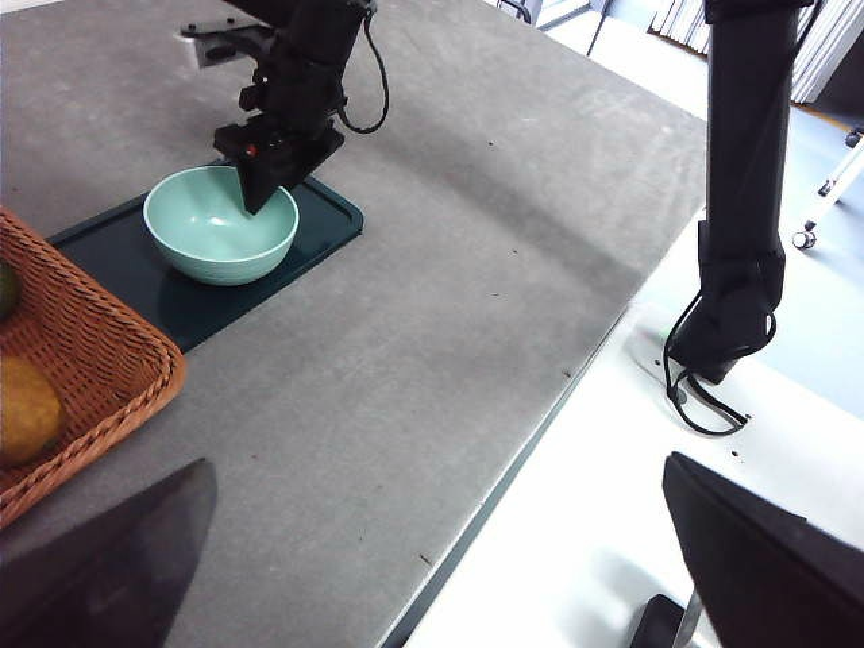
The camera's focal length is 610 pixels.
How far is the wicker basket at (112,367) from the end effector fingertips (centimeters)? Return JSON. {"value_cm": 38.4}
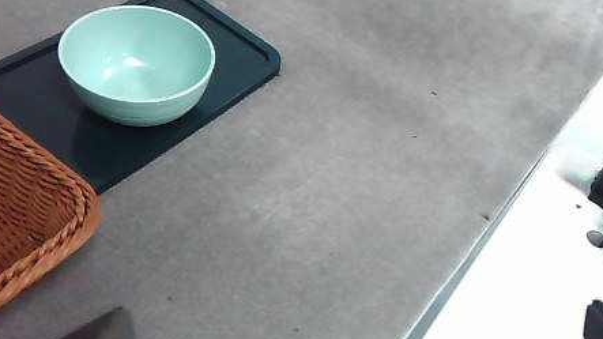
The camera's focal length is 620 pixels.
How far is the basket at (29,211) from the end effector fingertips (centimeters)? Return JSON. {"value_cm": 38.4}
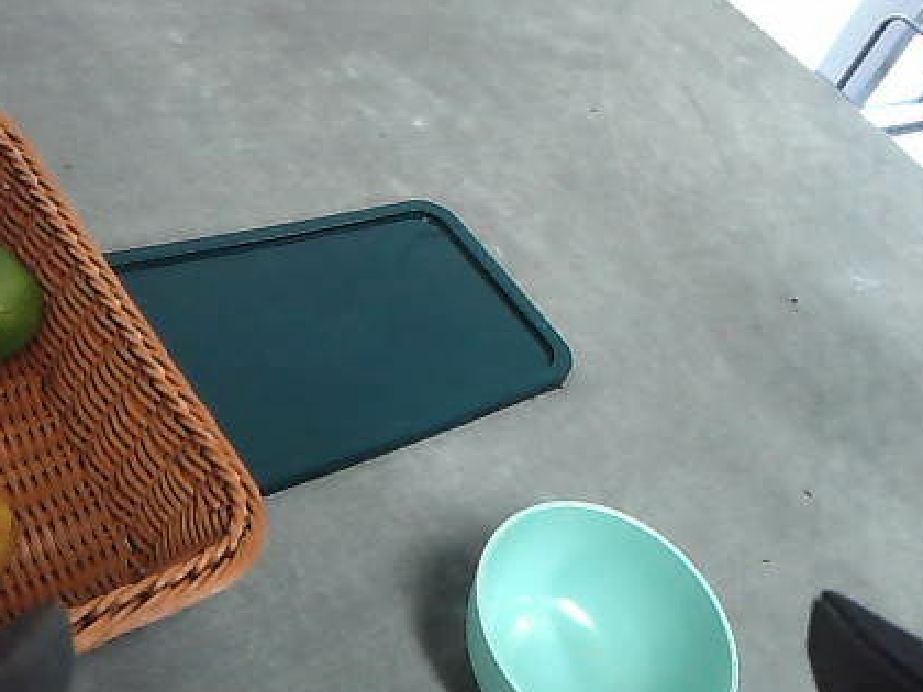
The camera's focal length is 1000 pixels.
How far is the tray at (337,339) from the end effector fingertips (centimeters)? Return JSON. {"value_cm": 43.5}
